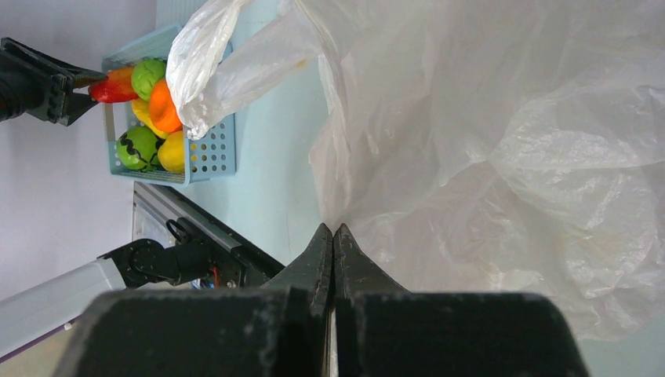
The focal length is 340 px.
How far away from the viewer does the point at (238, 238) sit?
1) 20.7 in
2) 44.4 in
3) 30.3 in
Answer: 1
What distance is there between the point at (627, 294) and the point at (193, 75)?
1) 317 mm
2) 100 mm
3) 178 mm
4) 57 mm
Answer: 1
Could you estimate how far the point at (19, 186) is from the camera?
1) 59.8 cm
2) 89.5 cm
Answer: 1
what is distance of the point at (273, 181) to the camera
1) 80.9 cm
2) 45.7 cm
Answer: 2
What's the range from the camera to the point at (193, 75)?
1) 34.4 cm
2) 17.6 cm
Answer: 2
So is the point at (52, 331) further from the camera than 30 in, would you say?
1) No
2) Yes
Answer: 1
